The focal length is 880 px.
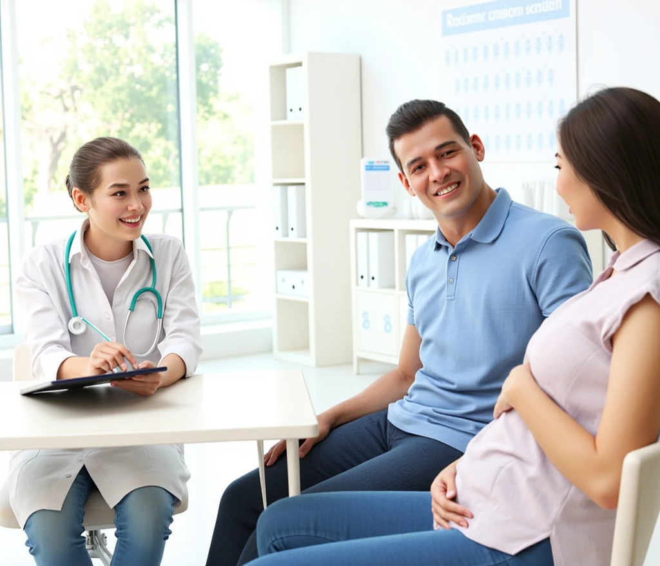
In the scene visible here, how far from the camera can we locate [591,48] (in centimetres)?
406

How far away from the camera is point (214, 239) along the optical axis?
583cm

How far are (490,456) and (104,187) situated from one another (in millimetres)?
1197

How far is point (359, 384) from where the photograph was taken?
4707 mm

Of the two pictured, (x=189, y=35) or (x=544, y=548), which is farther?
(x=189, y=35)

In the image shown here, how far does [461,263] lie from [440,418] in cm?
32

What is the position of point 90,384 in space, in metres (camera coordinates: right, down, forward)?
(-0.45, 0.19, 1.68)

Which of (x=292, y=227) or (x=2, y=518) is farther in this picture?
(x=292, y=227)

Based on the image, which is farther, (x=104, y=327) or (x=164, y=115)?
(x=164, y=115)

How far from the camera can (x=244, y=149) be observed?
5883 millimetres

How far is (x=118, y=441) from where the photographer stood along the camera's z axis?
1417 mm

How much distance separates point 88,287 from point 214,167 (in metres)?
3.81

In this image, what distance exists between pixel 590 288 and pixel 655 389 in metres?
0.22

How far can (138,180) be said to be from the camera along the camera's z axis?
212cm

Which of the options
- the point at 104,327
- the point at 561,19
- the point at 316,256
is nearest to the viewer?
the point at 104,327

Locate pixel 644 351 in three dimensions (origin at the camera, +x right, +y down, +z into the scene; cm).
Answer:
(40, 9, 111)

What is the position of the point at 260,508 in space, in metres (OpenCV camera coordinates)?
(-0.14, 0.46, 1.80)

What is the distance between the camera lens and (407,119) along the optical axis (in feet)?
6.11

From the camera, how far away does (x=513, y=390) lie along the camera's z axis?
4.11 feet

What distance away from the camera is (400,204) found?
5203 millimetres

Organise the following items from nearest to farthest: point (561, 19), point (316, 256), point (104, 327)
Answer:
1. point (104, 327)
2. point (561, 19)
3. point (316, 256)

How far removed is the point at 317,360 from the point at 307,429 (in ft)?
12.5

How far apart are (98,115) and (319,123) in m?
1.34
